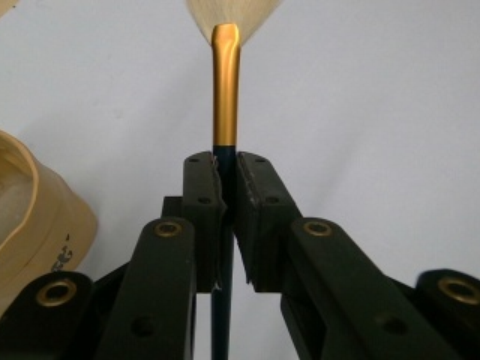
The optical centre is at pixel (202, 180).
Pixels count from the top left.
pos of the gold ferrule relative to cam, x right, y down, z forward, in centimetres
(0.7, -4.1, 9.3)

